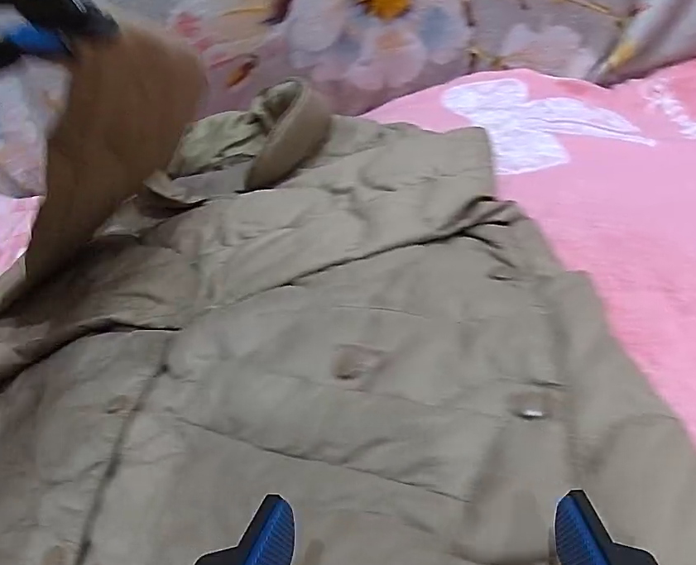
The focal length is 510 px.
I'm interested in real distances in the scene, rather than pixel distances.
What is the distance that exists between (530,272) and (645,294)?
0.228 ft

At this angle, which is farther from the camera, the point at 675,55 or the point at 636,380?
the point at 675,55

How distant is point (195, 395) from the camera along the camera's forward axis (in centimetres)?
20.8

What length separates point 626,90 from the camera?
1.947 feet

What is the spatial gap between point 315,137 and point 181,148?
170mm

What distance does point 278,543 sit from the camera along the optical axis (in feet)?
0.327

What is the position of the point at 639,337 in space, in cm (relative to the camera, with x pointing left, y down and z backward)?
(-13.7, 2.3, -21.5)

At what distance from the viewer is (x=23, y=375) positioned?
0.949ft

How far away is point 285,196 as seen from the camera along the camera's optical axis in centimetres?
38.6

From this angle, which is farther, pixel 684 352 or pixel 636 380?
pixel 684 352

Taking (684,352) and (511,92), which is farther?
(511,92)

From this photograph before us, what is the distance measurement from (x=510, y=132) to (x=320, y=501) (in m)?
0.449

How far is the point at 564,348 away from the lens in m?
0.184

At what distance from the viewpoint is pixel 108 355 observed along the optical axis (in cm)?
27.1

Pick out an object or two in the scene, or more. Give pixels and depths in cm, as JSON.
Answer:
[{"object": "jacket", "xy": [289, 416], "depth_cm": 18.2}]

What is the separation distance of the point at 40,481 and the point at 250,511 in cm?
11.9

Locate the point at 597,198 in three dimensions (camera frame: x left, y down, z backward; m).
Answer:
(-0.181, -0.068, -0.347)

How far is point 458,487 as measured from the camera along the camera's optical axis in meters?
0.141
